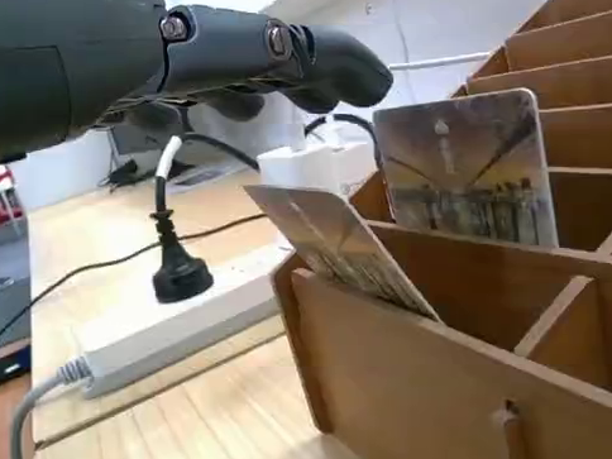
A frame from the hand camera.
Q1. Are the camera and the leaning card @ (340,247) separated by more than 0.05 m? Yes or no?
A1. Yes.

Q2. How far is the spot at pixel (417,92) from me, looking through this camera in meters?
A2. 0.713 m.

Q3. What is the depth value of the spot at pixel (347,366) in meters?
A3. 0.165 m.

